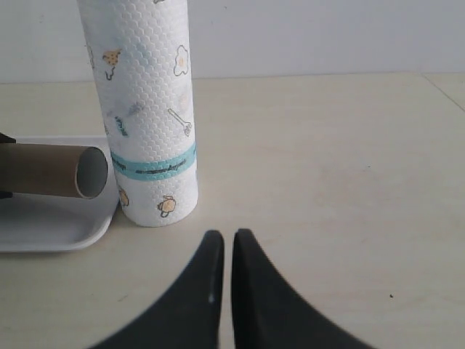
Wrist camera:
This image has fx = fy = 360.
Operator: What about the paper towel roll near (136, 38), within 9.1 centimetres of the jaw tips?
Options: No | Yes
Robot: No
